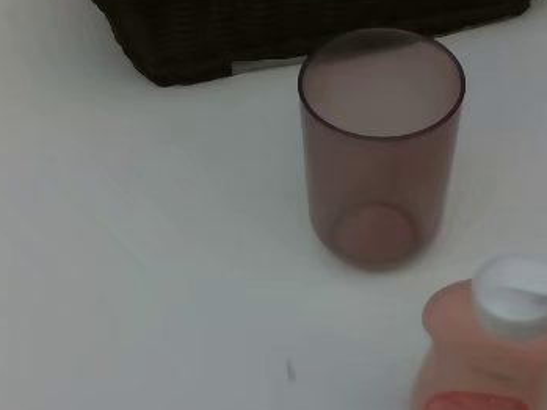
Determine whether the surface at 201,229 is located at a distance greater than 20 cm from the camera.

Yes.

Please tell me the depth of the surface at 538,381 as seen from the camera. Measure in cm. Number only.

33

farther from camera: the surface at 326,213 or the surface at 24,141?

surface at 24,141

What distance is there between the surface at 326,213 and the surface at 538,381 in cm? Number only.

14

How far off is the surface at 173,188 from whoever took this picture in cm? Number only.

50

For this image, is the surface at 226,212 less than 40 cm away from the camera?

No.

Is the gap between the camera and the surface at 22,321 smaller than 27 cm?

No.

